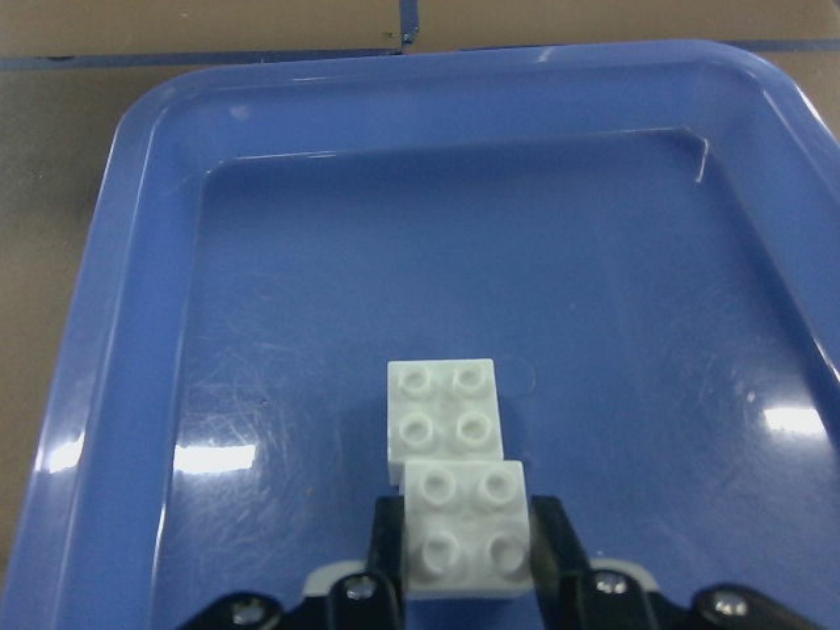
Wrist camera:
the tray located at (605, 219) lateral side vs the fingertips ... right
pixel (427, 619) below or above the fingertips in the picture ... below
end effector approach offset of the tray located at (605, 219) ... 9 centimeters
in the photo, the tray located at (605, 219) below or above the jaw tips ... above
